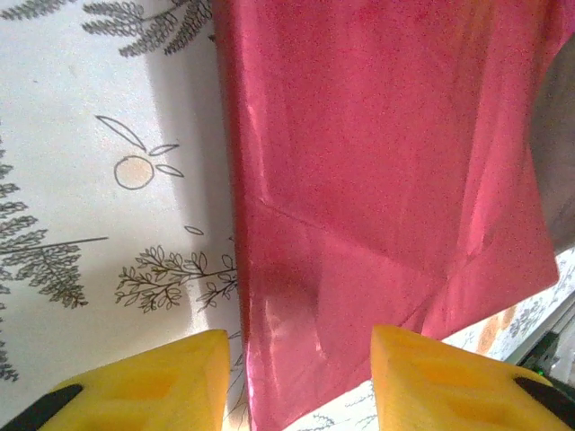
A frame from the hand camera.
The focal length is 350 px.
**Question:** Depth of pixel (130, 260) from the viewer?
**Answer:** 8.4 centimeters

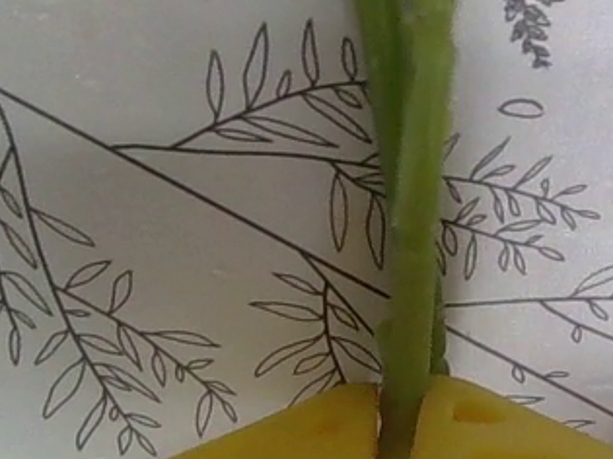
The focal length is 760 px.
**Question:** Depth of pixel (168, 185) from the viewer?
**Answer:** 8.6 centimeters

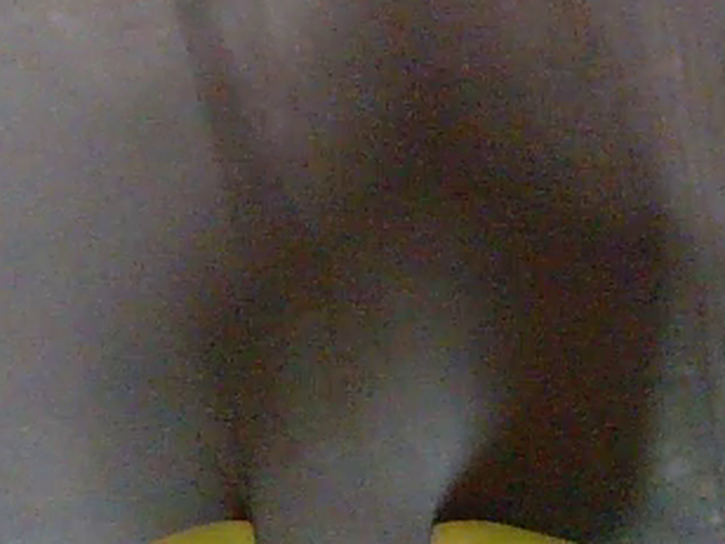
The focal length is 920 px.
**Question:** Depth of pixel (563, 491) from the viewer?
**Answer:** 8.5 centimeters

